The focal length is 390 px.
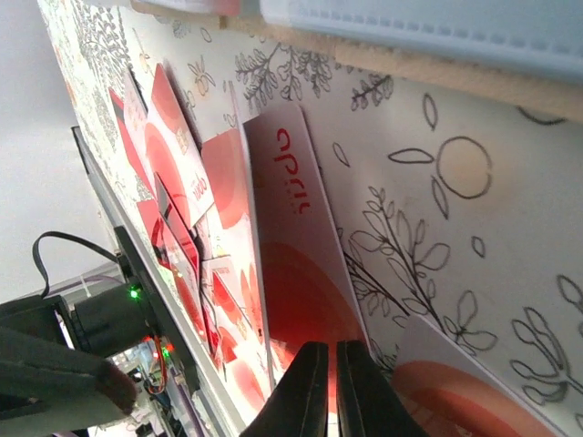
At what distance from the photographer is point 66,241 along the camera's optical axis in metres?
0.680

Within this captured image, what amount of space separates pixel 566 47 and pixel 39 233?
0.741 metres

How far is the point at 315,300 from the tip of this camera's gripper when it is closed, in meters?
0.016

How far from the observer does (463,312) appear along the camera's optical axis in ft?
0.200

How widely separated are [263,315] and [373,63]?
0.103 m

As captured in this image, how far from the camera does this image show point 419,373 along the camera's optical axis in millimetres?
75

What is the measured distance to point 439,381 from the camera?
0.232 ft

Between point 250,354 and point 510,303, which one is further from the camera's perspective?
point 250,354

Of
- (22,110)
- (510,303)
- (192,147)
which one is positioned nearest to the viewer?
(510,303)

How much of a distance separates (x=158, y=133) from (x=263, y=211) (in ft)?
0.295

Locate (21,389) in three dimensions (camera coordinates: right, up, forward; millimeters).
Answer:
(-54, -34, 83)

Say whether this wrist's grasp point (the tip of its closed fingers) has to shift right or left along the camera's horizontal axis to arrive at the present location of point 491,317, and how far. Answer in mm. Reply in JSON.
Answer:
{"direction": "right", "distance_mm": 19}

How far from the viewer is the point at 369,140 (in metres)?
0.067

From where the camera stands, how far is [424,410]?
0.078 m

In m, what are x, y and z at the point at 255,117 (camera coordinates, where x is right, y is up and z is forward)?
(-0.009, 0.025, 0.098)

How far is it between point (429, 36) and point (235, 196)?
0.277 ft

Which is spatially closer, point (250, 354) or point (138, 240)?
point (250, 354)

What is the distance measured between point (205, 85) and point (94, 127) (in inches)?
12.55

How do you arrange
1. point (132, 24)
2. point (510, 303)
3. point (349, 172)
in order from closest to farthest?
1. point (510, 303)
2. point (349, 172)
3. point (132, 24)

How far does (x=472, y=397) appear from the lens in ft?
0.212

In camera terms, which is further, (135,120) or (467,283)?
(135,120)

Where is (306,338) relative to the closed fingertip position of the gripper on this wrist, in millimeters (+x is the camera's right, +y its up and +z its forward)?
(-7, -1, 21)

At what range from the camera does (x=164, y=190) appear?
0.204m

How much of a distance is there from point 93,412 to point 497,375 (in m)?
0.083

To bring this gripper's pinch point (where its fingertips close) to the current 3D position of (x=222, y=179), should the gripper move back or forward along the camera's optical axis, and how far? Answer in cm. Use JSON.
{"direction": "forward", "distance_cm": 3.0}

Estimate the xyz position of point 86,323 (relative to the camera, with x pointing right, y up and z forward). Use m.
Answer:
(-0.185, -0.096, 0.373)

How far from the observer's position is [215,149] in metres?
0.125
